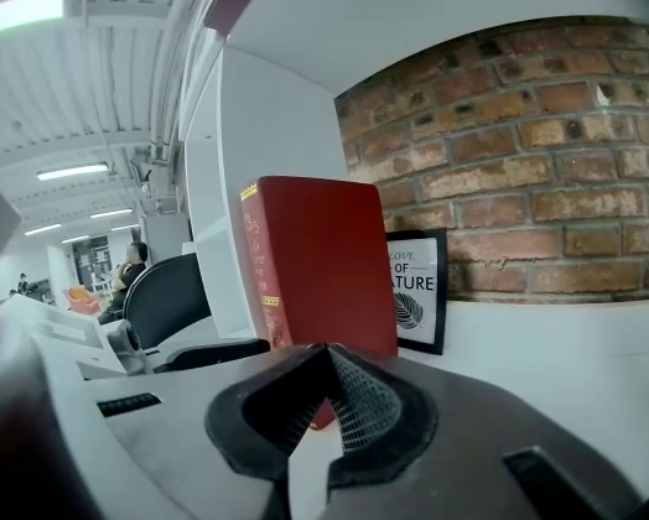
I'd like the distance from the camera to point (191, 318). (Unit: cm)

43.0 centimetres

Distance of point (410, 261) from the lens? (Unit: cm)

29.2 centimetres

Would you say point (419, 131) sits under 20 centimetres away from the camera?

no

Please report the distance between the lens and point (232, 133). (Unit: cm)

17.9 centimetres

